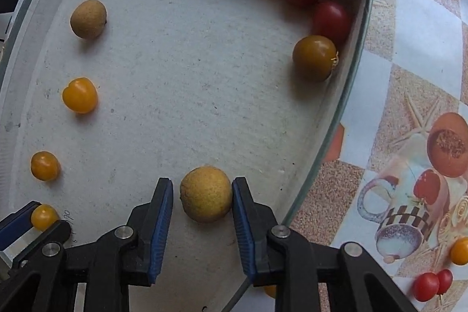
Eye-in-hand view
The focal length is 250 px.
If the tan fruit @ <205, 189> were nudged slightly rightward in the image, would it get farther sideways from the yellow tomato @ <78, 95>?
yes
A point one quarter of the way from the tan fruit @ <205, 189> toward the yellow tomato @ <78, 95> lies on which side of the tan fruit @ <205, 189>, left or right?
left
